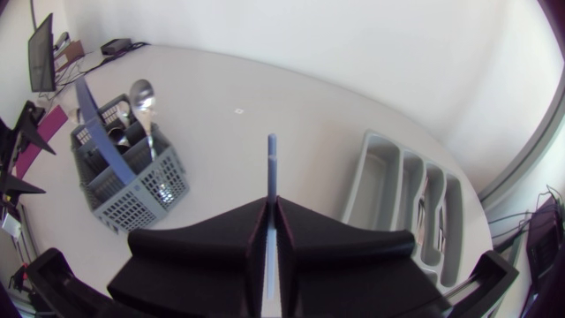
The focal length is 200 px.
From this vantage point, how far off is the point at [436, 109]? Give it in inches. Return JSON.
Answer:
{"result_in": 19.2}
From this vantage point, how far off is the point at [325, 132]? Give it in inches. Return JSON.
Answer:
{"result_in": 17.8}
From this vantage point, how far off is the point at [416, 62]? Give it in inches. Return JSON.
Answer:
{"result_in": 17.1}
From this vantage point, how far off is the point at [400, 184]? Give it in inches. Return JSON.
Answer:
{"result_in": 12.0}
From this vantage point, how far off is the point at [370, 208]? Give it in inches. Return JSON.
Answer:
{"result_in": 13.1}
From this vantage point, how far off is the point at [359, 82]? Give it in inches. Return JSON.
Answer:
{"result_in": 22.4}
